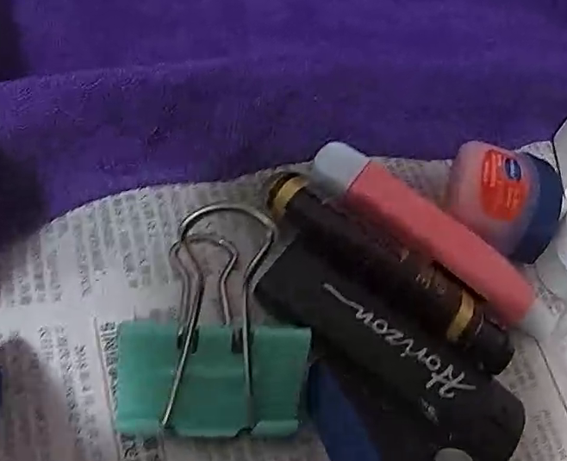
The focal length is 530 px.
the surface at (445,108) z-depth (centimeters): 16
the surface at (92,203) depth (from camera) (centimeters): 14
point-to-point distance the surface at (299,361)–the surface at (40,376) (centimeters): 6
